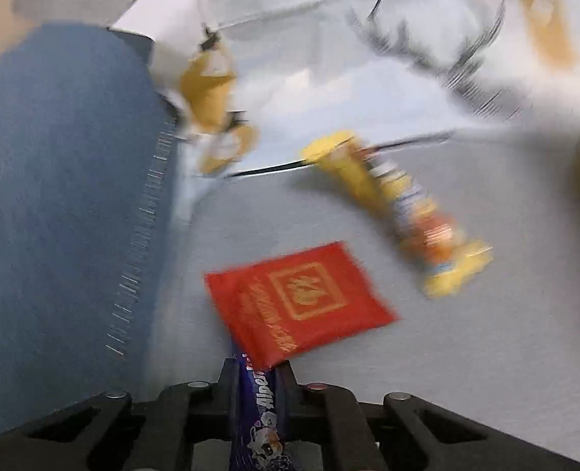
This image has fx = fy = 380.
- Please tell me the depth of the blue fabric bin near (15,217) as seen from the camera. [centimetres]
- 11.2 centimetres or so.
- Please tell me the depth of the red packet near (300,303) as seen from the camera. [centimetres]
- 16.8 centimetres or so.
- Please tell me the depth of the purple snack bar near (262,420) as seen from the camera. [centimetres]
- 12.0 centimetres or so.
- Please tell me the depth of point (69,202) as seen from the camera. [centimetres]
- 14.3 centimetres or so.
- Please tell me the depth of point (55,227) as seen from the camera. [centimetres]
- 13.1 centimetres or so.
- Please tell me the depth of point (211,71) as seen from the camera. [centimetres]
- 31.6 centimetres or so.
